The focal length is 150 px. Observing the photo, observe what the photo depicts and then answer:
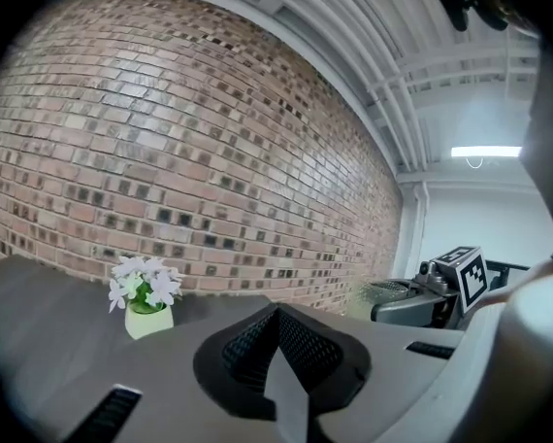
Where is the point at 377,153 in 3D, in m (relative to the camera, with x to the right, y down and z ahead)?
(1.223, -0.833, 1.477)

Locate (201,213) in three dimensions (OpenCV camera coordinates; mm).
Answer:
(-288, -33, 529)

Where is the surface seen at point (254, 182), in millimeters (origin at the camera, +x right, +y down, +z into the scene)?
(-98, -177, 644)

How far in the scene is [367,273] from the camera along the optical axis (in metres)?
1.51

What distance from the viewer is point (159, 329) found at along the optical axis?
249 millimetres

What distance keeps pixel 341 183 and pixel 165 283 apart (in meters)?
1.13

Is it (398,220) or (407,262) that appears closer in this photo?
(407,262)

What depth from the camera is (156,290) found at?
23.5 centimetres

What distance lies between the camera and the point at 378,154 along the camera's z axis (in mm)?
1498

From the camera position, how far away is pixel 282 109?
0.69m

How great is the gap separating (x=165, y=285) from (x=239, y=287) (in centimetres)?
41.7

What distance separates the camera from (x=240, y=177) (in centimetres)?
60.5

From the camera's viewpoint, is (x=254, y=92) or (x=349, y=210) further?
(x=349, y=210)

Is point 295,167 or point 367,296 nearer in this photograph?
point 367,296

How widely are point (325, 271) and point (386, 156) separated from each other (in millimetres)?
1849

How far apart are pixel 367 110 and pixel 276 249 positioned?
6.957ft

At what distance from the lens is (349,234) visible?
1.15 metres

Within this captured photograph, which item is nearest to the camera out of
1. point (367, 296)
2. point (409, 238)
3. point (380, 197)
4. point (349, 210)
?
point (367, 296)

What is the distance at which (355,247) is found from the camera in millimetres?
1240

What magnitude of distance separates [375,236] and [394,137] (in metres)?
1.25

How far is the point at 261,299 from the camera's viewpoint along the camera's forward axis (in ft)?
2.13

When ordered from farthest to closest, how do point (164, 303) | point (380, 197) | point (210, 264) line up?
point (380, 197) > point (210, 264) > point (164, 303)

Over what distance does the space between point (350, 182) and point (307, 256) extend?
2.395 ft
